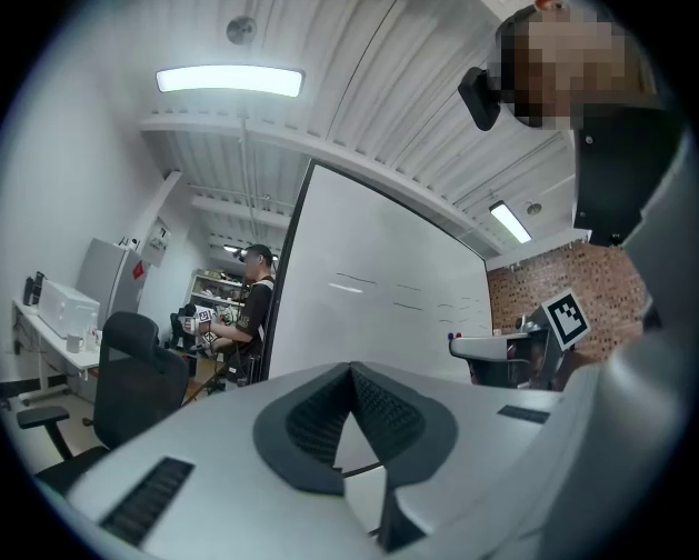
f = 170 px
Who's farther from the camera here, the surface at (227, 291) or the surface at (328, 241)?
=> surface at (227, 291)
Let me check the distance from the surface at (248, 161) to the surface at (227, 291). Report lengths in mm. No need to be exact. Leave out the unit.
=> 3266
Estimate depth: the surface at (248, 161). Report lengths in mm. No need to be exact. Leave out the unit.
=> 1686
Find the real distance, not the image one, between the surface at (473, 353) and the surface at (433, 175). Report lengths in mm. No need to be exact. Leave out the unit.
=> 2345
